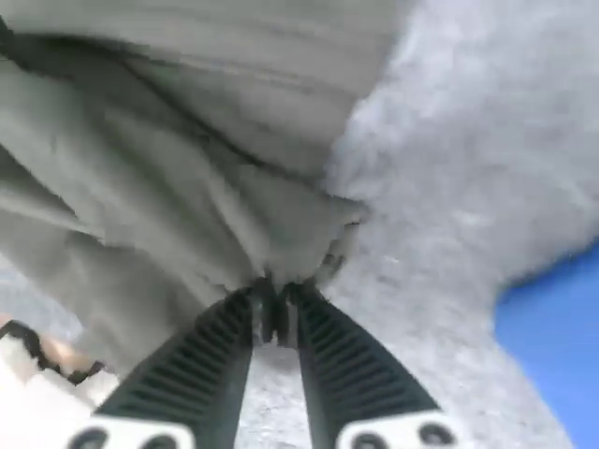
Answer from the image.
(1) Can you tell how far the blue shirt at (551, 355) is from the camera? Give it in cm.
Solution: It's roughly 17.4 centimetres from the lens.
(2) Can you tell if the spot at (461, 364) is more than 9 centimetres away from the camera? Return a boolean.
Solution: True
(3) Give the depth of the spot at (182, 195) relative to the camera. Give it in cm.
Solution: Approximately 14.3 centimetres.
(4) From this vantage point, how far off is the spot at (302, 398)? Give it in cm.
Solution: It's 23.2 centimetres away.
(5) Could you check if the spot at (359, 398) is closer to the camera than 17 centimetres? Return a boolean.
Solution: True
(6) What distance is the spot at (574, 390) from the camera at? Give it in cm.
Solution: 17.9 centimetres, roughly.
